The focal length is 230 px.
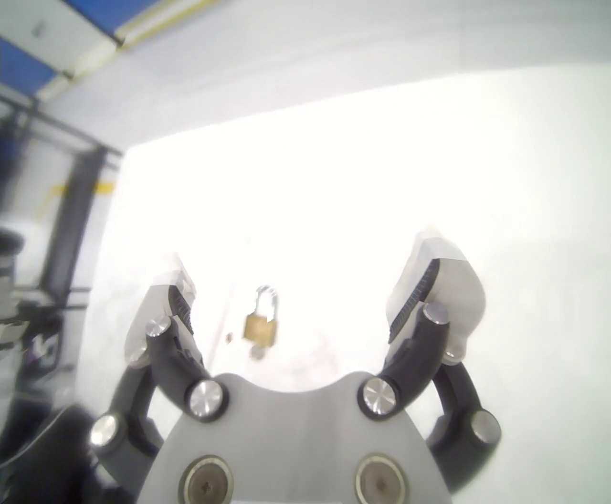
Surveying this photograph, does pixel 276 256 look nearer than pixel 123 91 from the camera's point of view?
Yes

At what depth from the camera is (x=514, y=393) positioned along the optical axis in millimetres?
187

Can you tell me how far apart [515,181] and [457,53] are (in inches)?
41.92

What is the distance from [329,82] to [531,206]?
1.202 metres

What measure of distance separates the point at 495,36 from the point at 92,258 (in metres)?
2.456

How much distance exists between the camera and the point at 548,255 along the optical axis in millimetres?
194

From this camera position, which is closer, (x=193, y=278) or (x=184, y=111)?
(x=193, y=278)

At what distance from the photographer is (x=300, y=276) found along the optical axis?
11.67 inches

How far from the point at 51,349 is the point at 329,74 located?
2.056 metres

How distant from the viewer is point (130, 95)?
2.016 metres

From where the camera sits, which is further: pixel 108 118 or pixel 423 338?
pixel 108 118

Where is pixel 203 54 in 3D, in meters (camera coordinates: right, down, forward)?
(-0.708, -1.366, 1.608)

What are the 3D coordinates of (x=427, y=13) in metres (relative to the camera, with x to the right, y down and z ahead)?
(0.573, -1.030, 0.946)

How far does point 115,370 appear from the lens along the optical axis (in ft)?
1.369

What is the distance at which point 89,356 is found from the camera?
0.466 metres

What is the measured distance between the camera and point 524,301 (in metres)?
0.196

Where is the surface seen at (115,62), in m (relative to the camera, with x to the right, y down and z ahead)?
(-2.008, -1.949, 2.313)

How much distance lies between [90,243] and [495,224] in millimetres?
2041

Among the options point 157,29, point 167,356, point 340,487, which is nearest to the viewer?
point 340,487

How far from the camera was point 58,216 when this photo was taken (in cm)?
115.9

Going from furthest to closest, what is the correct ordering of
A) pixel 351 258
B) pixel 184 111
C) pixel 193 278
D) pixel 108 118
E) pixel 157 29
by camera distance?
1. pixel 108 118
2. pixel 157 29
3. pixel 184 111
4. pixel 193 278
5. pixel 351 258

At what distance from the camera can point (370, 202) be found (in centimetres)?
27.4

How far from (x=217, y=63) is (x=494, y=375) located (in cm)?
202.9
